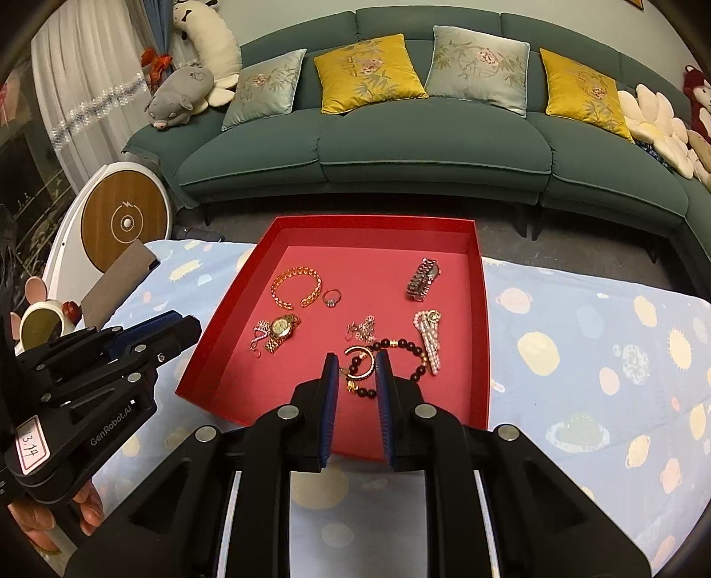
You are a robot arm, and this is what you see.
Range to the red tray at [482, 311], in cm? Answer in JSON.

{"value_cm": 20.5}

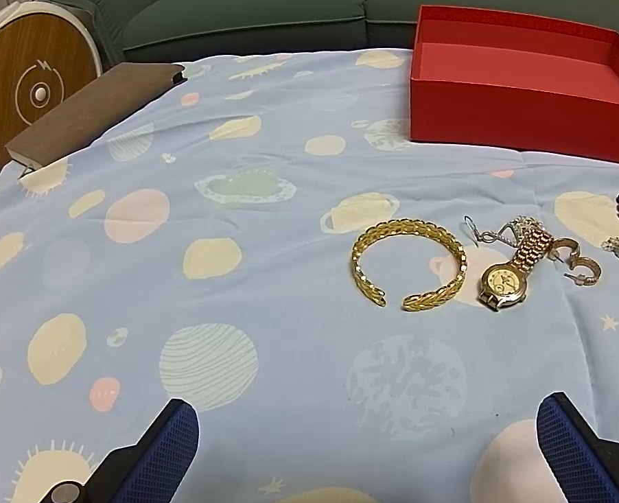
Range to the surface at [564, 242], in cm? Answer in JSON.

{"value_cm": 20.6}

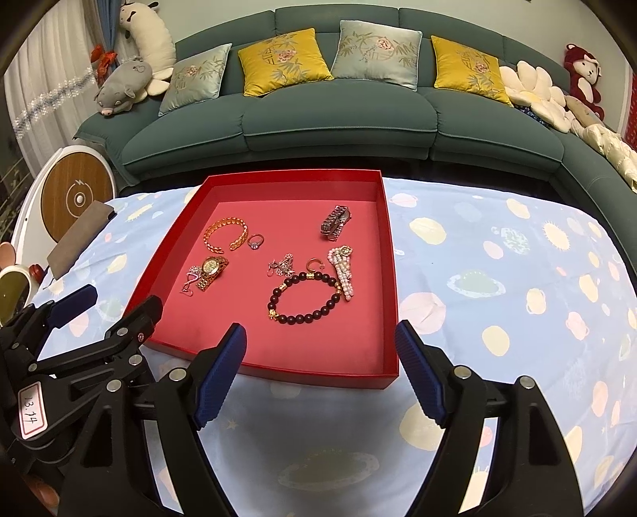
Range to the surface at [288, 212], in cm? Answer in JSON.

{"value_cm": 32.0}

